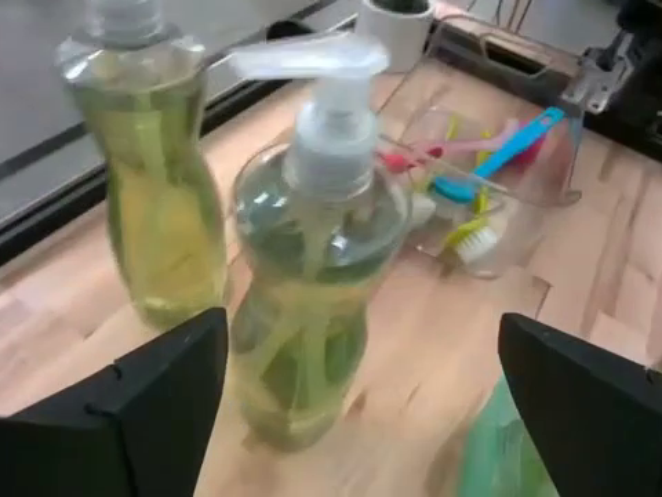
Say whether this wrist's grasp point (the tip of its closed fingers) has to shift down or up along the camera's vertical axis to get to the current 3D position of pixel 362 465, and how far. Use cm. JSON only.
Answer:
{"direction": "down", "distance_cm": 12.6}

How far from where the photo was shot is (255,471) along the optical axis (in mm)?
288

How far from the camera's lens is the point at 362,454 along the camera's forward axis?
303mm

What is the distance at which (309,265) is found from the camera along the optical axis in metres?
0.167

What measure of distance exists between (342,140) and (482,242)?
0.997 ft

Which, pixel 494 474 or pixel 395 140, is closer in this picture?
pixel 494 474

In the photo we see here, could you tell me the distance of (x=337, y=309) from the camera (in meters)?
0.189

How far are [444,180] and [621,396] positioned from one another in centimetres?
35.0

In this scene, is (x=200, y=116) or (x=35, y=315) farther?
(x=35, y=315)

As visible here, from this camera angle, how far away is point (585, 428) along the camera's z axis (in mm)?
76

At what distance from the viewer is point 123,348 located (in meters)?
0.327

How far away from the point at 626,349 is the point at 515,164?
0.230 metres

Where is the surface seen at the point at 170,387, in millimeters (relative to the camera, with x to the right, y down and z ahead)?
(-27, 23, 74)

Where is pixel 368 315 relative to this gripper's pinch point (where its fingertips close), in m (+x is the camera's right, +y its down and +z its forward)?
(0.022, 0.036, 0.264)

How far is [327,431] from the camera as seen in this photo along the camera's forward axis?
0.304 meters

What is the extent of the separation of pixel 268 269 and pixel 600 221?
446mm

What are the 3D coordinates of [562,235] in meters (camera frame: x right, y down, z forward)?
(0.241, -0.014, 0.464)

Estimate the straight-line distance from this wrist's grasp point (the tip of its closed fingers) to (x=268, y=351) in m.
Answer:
0.129

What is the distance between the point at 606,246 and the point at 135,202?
451 millimetres

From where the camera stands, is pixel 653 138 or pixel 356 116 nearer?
pixel 356 116

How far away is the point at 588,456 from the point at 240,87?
537 mm

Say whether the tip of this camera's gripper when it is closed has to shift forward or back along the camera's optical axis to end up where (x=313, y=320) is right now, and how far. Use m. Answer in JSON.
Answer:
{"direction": "forward", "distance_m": 0.088}

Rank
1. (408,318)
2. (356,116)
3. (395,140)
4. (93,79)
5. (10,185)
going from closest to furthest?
1. (356,116)
2. (93,79)
3. (408,318)
4. (395,140)
5. (10,185)

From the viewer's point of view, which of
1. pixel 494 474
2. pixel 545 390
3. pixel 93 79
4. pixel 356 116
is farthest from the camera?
pixel 494 474

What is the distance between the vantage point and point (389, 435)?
314 mm

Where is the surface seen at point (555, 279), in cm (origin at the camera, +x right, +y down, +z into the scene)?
(21.4, 3.0, 42.4)

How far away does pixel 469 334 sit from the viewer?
37.4cm
